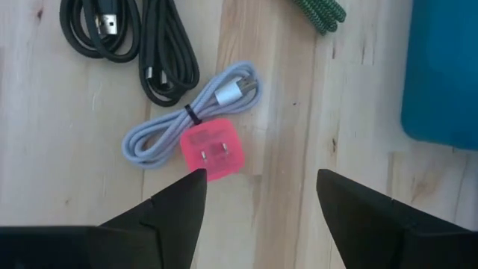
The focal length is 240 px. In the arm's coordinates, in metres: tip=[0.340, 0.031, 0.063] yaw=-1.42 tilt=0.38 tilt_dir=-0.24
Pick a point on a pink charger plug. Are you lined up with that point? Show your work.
Pink charger plug: pixel (210, 152)
Going straight down, the gripper lands at: (247, 166)
Offset right in the picture: about -0.022 m
Offset up in the picture: about 0.009 m
Picture right, in the arm's axes = (cos(yaw), sin(yaw)) = (cos(-1.42), sin(-1.42)) = (0.150, -0.989)
Picture up, in the arm's axes = (-sin(yaw), cos(yaw)) = (0.989, 0.150)
Move = offset right * picture right + offset up * picture up = -0.022 * (0.150, -0.989) + 0.009 * (0.989, 0.150) = (0.006, 0.023) m
Goal = tip + move = (0.340, 0.031) + (0.006, 0.023) = (0.346, 0.054) m
Length of the move = sqrt(0.006^2 + 0.023^2) = 0.024 m
Lined up (within 0.02 m)? 0.024 >= 0.02, so no
